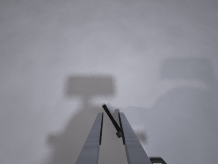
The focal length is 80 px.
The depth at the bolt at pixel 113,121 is eleven centimetres.
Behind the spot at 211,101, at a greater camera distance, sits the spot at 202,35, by six centimetres.
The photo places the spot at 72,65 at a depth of fifteen centimetres.
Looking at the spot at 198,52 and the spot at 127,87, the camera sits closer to the spot at 127,87.
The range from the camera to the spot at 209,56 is seventeen centimetres.
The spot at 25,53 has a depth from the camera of sixteen centimetres.
